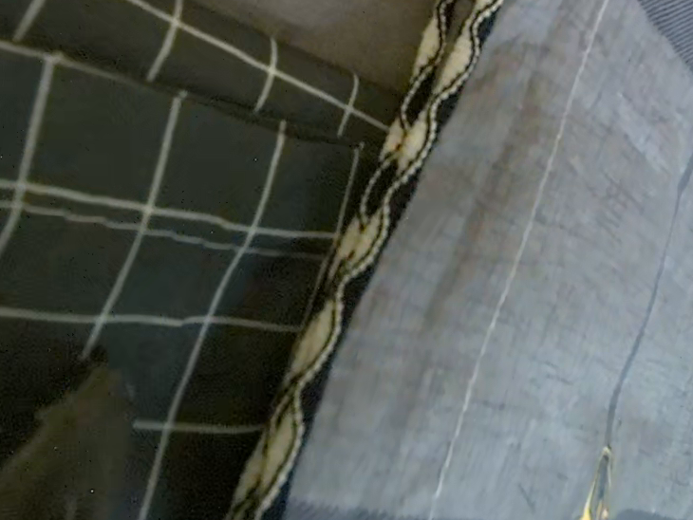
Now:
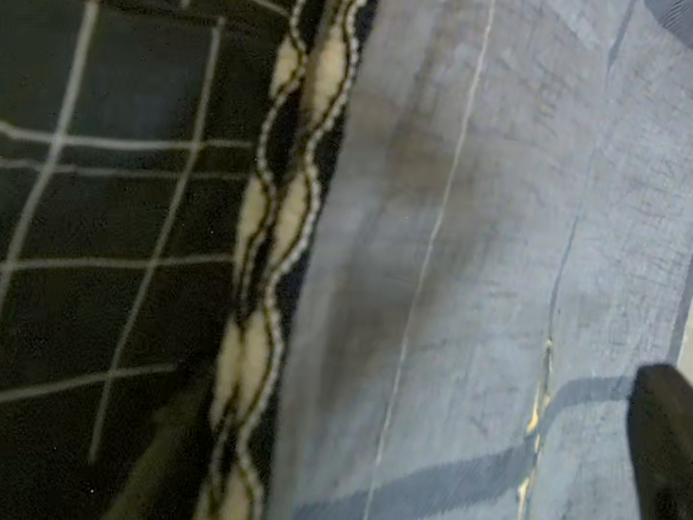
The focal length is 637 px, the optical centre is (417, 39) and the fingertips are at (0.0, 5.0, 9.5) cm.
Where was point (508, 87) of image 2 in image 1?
[575, 189]
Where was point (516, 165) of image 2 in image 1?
[579, 260]
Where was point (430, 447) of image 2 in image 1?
[481, 501]
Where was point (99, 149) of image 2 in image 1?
[275, 237]
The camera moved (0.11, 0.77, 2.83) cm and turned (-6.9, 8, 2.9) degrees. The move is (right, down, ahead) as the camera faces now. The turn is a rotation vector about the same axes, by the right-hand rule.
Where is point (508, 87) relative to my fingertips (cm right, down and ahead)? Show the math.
Match in image 1: (575, 189)
Lens distortion: small, but non-square pixels can throw off triangulation
Depth by eye: about 12.5 cm
Right of the camera = (x - centre x) * depth / focal length = (508 - 417) * 12.5 / 637 = 1.8 cm
Down from the camera = (y - centre y) * depth / focal length = (87 - 39) * 12.5 / 637 = 0.9 cm
From the fingertips = (right, down, depth) - fingertips = (1.8, 0.9, 12.5) - (0.0, 5.0, 9.5) = (1.8, -4.1, 3.0) cm
Between the fingers? no
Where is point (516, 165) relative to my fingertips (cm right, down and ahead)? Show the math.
Match in image 1: (579, 260)
Lens distortion: small, but non-square pixels can throw off triangulation
Depth by eye: about 13.2 cm
Right of the camera = (x - centre x) * depth / focal length = (516 - 417) * 13.2 / 637 = 2.1 cm
Down from the camera = (y - centre y) * depth / focal length = (165 - 39) * 13.2 / 637 = 2.6 cm
From the fingertips = (right, down, depth) - fingertips = (2.1, 2.6, 13.2) - (0.0, 5.0, 9.5) = (2.1, -2.4, 3.7) cm
Between the fingers? no
